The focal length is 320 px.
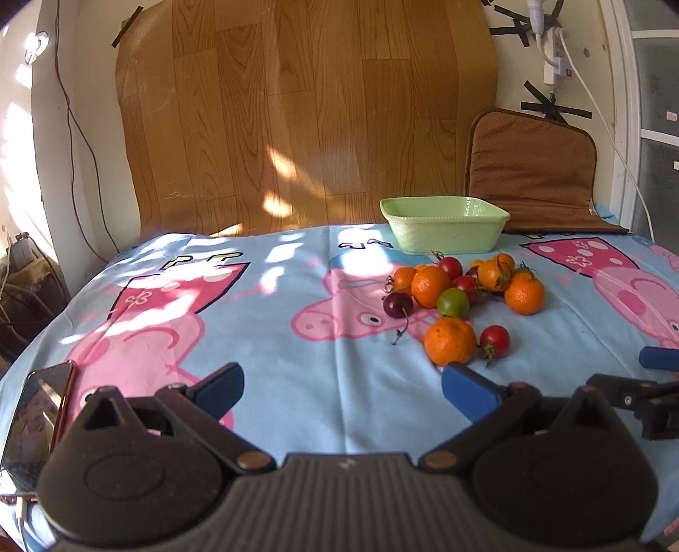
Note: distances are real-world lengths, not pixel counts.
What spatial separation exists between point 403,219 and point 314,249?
141 millimetres

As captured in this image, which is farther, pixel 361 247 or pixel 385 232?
pixel 385 232

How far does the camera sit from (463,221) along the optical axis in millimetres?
367

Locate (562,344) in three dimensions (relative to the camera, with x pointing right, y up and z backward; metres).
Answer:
(0.182, -0.044, -0.222)

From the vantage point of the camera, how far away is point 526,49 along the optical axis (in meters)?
0.448

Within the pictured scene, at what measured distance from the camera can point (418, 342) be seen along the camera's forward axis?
24.7 centimetres

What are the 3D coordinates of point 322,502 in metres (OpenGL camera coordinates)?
(-0.004, -0.035, -0.045)

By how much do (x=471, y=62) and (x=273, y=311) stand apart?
0.566 metres

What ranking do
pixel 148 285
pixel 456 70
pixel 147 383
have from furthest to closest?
pixel 456 70 > pixel 148 285 > pixel 147 383

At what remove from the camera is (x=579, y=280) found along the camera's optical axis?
0.311 metres

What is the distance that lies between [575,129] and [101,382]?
93.2cm

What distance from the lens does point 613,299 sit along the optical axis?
0.266 m

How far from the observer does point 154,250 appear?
512mm

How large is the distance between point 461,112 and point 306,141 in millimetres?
304

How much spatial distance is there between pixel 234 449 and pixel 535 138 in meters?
0.727

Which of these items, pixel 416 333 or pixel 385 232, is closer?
pixel 416 333

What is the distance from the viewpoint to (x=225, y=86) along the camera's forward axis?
46.9 centimetres

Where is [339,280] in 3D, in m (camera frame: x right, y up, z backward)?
(-0.009, 0.014, -0.348)

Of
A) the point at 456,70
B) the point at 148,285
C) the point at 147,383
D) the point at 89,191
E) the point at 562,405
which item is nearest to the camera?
the point at 562,405

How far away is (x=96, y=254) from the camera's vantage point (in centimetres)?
55.6

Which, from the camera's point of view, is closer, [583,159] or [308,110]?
[308,110]

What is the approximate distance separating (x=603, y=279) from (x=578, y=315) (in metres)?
0.120

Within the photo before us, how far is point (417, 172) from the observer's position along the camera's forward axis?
0.583m
